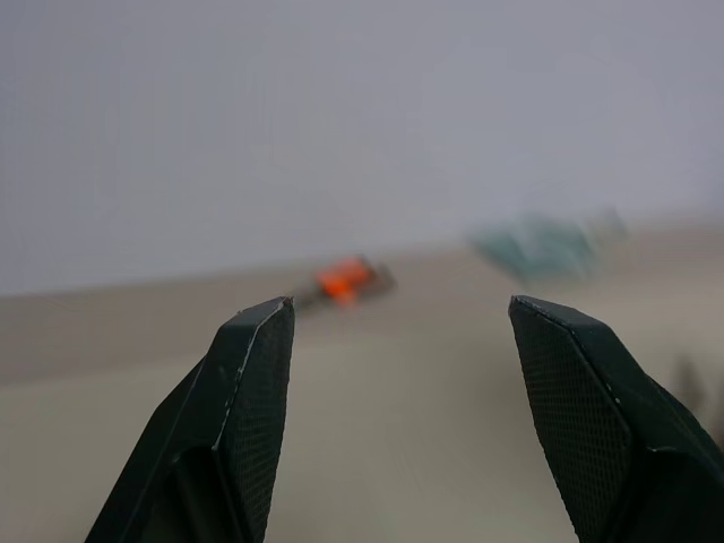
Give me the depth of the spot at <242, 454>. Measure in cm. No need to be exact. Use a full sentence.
Seen from the camera, the spot at <242, 454> lies at a depth of 6 centimeters.
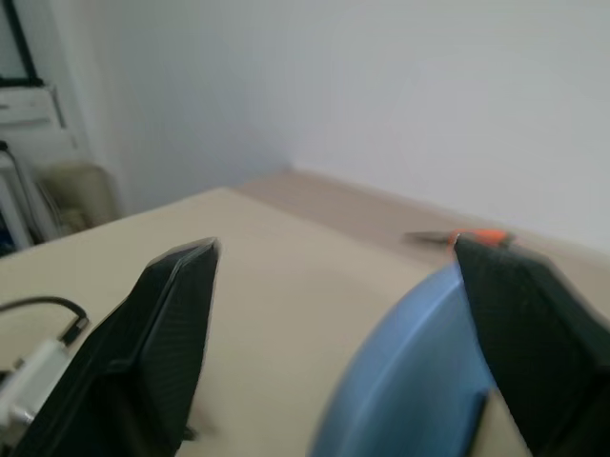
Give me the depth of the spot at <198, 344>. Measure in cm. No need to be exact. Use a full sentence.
Seen from the camera, the spot at <198, 344> lies at a depth of 8 centimeters.
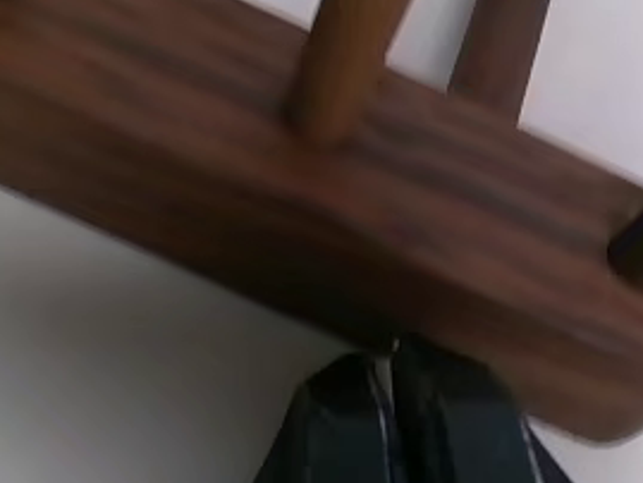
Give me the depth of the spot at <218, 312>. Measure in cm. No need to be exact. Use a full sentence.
Seen from the camera, the spot at <218, 312> lies at a depth of 10 centimeters.
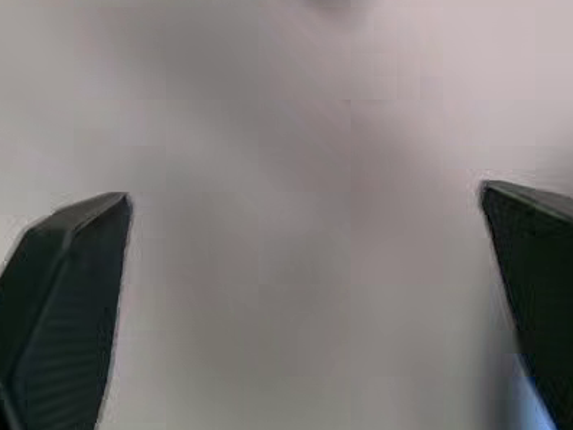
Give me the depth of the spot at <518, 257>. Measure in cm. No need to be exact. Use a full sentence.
Seen from the camera, the spot at <518, 257> lies at a depth of 9 centimeters.
